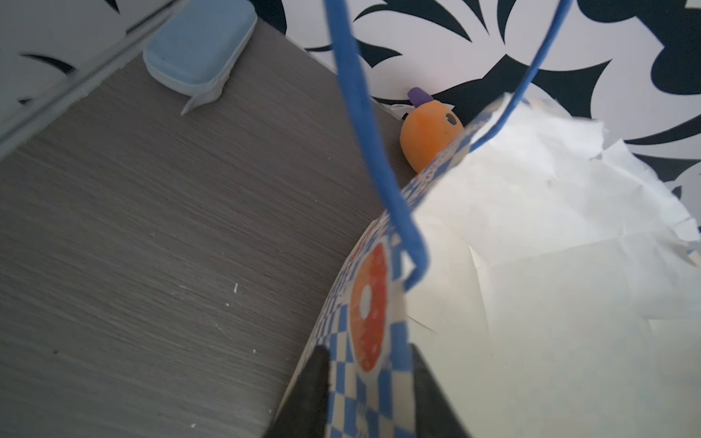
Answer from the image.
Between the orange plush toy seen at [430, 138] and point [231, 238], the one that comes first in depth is point [231, 238].
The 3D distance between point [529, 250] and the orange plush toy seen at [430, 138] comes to 208 mm.
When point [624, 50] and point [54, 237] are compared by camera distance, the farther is point [624, 50].
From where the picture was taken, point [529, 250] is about 247 mm away.
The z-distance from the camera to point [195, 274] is 291 mm.
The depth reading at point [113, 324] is 254 mm.
